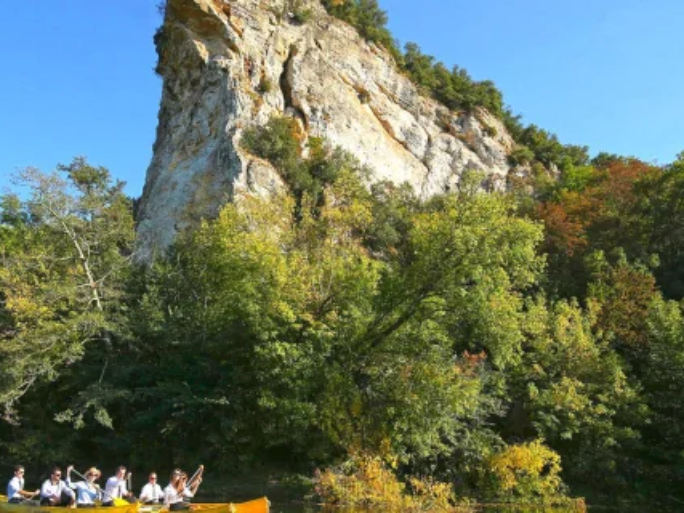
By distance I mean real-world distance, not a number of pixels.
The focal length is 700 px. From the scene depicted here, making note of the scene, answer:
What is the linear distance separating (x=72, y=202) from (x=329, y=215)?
31.2ft

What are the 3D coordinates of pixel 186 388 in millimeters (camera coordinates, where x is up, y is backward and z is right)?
(-4273, -22359, -5026)

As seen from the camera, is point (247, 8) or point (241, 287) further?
point (247, 8)

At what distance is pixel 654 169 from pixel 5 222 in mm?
31697

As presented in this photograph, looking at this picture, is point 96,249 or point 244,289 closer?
point 244,289

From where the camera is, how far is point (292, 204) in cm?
2621

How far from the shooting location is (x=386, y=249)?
3472 cm

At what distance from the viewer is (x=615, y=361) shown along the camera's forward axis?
2378 cm

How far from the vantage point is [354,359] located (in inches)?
857

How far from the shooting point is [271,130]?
36336 mm

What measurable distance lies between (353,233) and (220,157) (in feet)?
28.5

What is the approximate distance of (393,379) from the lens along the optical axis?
69.4ft

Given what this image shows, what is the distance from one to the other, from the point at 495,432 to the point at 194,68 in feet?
86.9

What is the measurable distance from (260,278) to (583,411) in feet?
36.0

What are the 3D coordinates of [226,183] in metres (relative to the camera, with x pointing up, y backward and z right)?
(3.61, -34.32, -5.71)

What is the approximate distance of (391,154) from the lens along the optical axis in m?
45.6

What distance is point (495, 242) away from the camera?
2036cm

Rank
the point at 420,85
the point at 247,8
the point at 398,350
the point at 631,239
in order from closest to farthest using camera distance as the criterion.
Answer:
the point at 398,350 → the point at 631,239 → the point at 247,8 → the point at 420,85

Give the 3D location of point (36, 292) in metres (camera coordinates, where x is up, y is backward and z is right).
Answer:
(-1.20, -22.75, -10.21)

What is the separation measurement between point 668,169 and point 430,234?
2030cm

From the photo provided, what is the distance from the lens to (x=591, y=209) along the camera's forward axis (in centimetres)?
3730

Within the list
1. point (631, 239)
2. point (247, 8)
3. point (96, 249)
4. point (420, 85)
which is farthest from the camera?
point (420, 85)

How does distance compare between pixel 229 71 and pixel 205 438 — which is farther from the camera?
pixel 229 71
